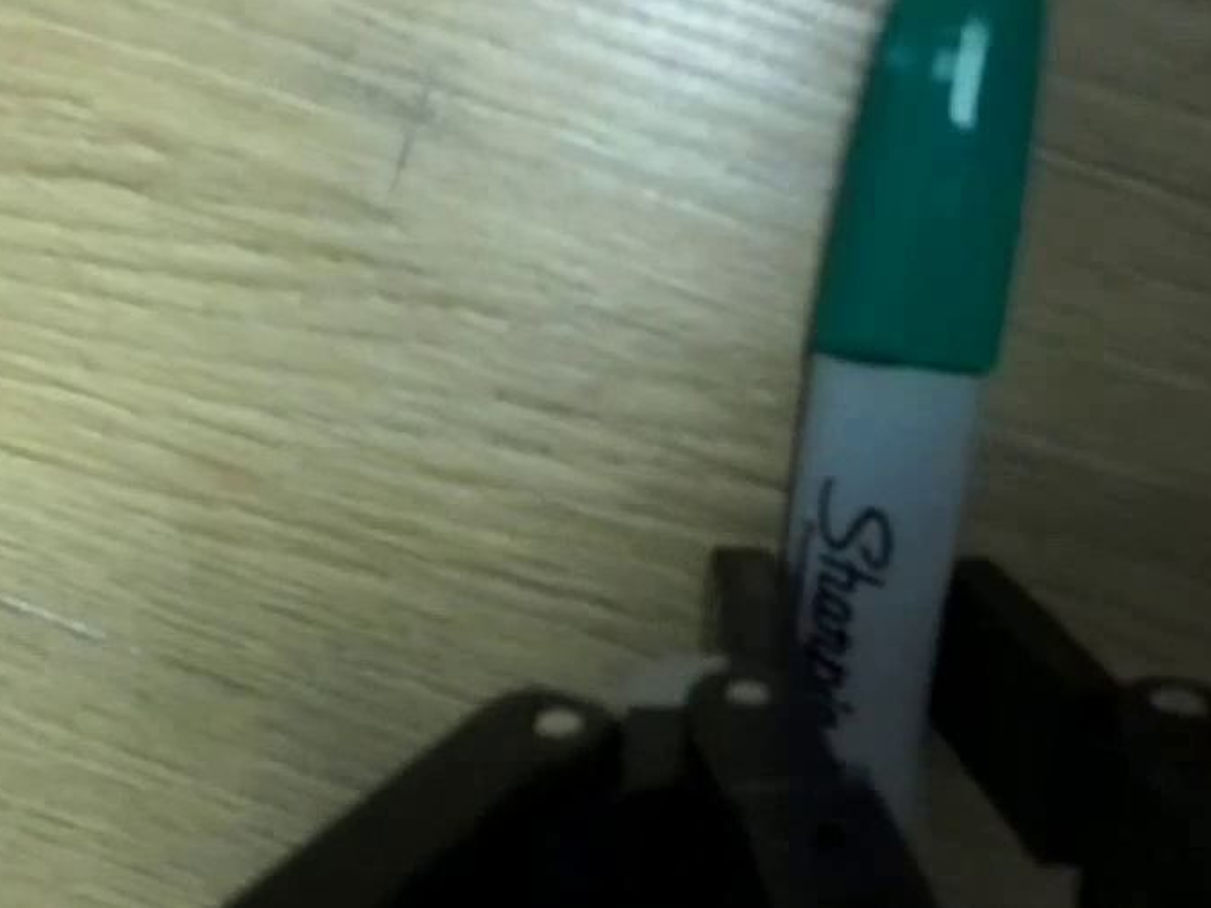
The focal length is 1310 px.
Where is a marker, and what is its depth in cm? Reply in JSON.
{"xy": [911, 306], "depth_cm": 15.2}
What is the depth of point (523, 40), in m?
0.165
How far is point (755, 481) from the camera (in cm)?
17.2
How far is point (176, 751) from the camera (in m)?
0.183
